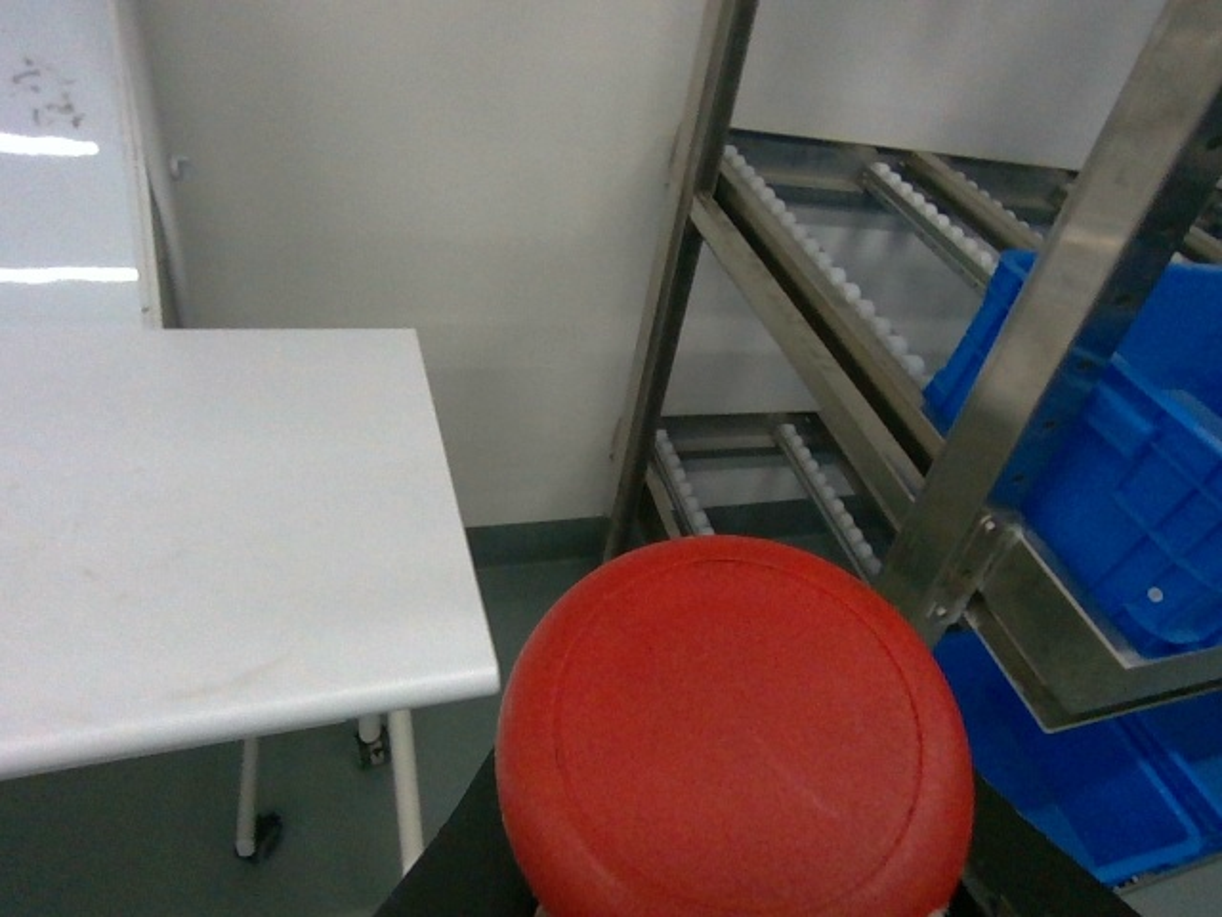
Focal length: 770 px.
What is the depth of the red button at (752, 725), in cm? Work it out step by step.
Real span ≈ 3.9 cm
Edge pixels: (499, 725), (963, 725)
Apparent span = 963 - 499 = 464 px
Distance from the camera = focal length · real span / apparent span = 770 · 3.9 / 464 = 6.5 cm
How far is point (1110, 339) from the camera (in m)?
0.527
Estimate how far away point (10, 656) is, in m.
0.464
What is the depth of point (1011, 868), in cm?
6.4
